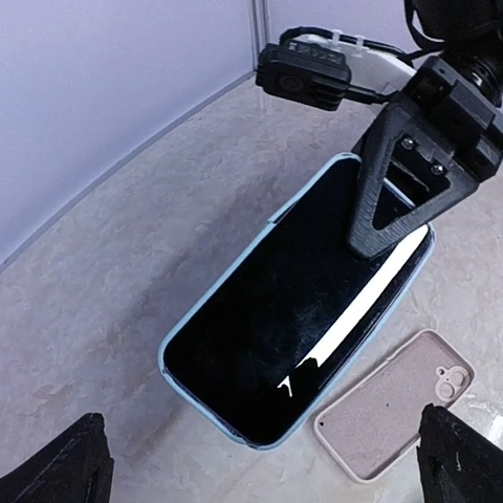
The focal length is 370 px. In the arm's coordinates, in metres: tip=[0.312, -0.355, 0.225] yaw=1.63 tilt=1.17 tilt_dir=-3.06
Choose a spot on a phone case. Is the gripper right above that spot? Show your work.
Phone case: pixel (368, 429)
Going straight down, the gripper lands at: (279, 490)
Error right in the picture: about 0.077 m
Error up in the picture: about 0.046 m
Picture right, in the arm's axes = (cos(yaw), sin(yaw)) = (cos(1.63), sin(1.63)) = (-0.059, 0.998)
Picture up, in the arm's axes = (-sin(yaw), cos(yaw)) = (-0.998, -0.059)
Move = error right * picture right + error up * picture up = 0.077 * (-0.059, 0.998) + 0.046 * (-0.998, -0.059) = (-0.050, 0.074) m
Target = tip + move = (0.312, -0.355) + (-0.050, 0.074) = (0.262, -0.281) m
Distance to move = sqrt((-0.050)^2 + 0.074^2) = 0.089 m
Lined up (within 0.02 m)? 0.089 >= 0.02, so no
